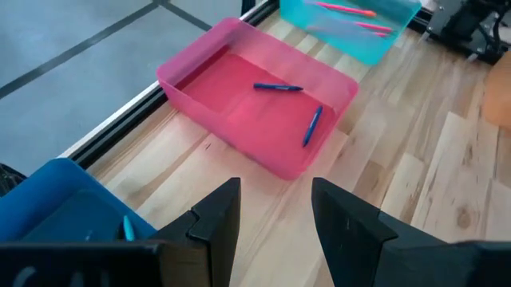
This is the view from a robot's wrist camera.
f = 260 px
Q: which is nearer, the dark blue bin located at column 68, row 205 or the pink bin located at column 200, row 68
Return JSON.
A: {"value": "dark blue bin"}
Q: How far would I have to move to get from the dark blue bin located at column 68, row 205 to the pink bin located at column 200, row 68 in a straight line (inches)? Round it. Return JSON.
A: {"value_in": 11}
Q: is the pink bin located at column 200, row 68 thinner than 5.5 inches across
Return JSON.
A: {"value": false}
